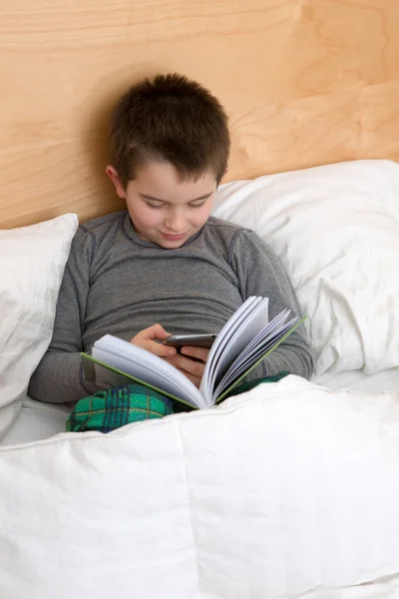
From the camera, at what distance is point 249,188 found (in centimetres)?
143

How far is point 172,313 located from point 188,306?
3 centimetres

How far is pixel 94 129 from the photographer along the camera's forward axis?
1.27 meters

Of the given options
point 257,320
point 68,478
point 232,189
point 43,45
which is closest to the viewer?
point 68,478

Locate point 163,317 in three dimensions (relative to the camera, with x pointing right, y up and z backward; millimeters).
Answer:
(-65, -33, -1215)

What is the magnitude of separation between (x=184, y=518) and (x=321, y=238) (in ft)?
2.27

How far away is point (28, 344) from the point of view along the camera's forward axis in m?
1.11

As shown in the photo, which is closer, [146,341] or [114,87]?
[146,341]

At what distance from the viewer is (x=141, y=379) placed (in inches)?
36.4

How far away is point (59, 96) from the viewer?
1.20 meters

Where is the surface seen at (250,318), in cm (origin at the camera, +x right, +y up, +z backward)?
(7, -3, -94)

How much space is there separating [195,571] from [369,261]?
72cm

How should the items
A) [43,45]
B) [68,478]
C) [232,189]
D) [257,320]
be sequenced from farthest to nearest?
[232,189] → [43,45] → [257,320] → [68,478]

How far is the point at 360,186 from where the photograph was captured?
1.47 metres

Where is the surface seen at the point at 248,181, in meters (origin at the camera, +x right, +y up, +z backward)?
(0.11, 0.25, -1.46)

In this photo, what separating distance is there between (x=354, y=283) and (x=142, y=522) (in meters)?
0.68

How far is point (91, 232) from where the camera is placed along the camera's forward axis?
130 centimetres

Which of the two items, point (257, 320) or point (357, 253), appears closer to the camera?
point (257, 320)

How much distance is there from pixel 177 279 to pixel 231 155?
35cm

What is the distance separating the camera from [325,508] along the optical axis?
836 mm

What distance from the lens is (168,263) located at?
1.28m

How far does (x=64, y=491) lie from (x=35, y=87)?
714 mm

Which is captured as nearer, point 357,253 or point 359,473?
point 359,473
